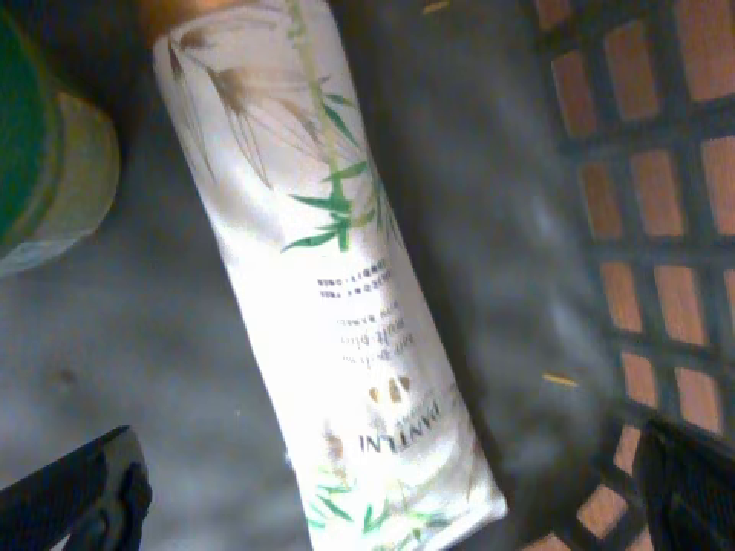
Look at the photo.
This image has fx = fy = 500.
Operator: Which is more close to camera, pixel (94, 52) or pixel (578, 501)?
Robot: pixel (94, 52)
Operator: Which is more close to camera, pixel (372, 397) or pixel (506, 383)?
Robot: pixel (372, 397)
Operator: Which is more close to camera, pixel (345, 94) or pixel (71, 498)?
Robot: pixel (71, 498)
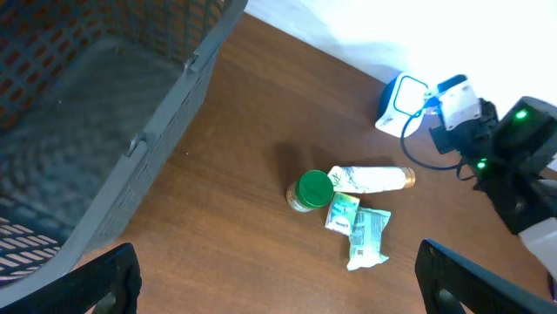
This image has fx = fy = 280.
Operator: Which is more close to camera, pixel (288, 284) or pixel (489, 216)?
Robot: pixel (288, 284)
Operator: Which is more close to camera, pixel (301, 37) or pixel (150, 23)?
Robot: pixel (150, 23)
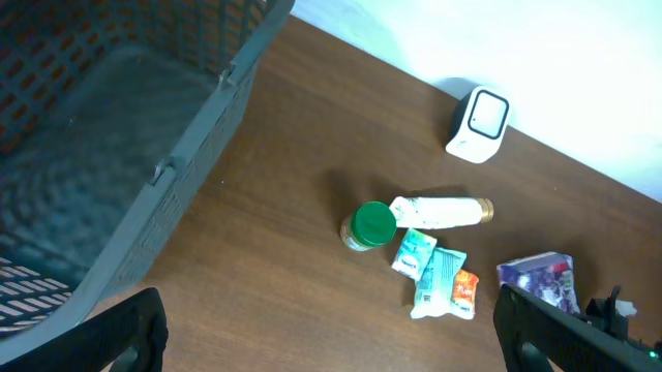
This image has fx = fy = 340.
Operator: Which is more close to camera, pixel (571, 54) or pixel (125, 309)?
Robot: pixel (125, 309)
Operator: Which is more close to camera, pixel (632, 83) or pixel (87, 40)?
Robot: pixel (87, 40)
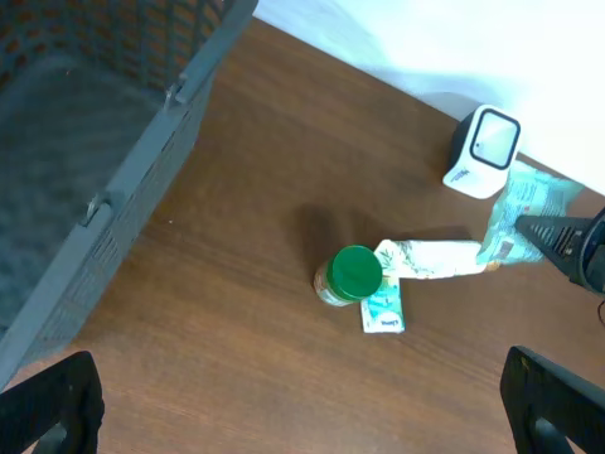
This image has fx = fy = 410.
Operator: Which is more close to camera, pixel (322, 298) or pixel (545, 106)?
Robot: pixel (322, 298)
